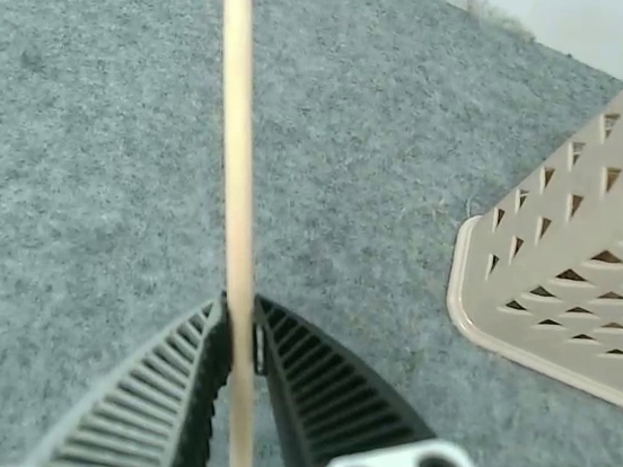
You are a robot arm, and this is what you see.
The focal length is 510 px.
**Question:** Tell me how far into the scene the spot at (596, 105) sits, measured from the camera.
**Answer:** The depth is 34.7 cm.

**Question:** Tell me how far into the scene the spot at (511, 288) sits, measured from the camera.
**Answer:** The depth is 20.8 cm.

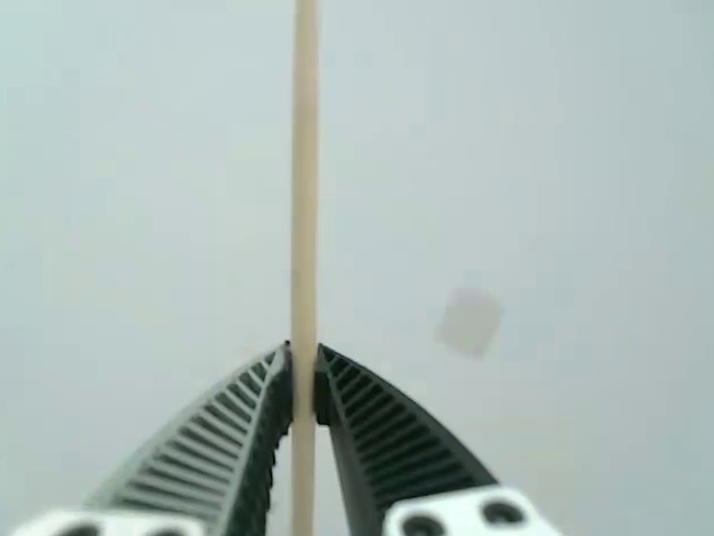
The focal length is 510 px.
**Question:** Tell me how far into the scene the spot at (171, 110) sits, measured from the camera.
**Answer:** The depth is 40.7 cm.

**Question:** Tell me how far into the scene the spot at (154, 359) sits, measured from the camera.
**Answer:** The depth is 43.0 cm.

